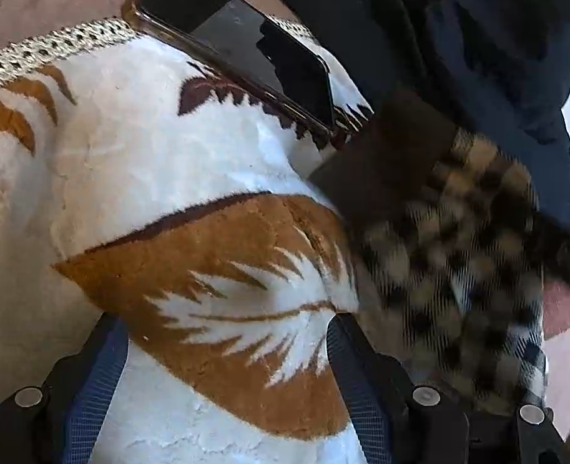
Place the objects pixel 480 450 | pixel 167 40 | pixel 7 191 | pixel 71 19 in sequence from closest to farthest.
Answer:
pixel 480 450, pixel 7 191, pixel 71 19, pixel 167 40

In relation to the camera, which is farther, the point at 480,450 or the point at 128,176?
the point at 128,176

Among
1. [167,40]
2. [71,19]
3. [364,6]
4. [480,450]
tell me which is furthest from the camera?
[364,6]

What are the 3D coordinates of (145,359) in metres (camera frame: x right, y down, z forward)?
(-0.047, 0.044, 0.121)

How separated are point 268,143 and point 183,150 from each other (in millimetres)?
59

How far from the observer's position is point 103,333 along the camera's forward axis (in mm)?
95

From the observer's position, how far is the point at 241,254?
163 mm

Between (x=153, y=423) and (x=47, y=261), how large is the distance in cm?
6.6

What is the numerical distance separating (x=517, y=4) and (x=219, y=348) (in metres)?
0.46

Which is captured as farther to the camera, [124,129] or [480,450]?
[124,129]

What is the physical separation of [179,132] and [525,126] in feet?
1.25

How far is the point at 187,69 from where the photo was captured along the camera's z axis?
0.579 feet

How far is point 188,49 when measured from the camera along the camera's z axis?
181 mm

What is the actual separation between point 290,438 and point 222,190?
0.12m

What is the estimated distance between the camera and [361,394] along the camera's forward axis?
9.1 centimetres

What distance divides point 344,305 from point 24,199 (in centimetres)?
15.8

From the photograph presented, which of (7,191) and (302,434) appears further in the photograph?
(302,434)

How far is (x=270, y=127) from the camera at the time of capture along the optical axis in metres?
0.21

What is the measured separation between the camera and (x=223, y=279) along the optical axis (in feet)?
0.50

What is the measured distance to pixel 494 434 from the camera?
0.231ft

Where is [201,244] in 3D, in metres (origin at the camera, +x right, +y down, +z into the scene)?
(-0.033, 0.005, 0.151)

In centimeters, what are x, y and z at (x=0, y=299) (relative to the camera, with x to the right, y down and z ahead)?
(-8.2, 2.1, 8.8)

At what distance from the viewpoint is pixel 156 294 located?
13.2cm
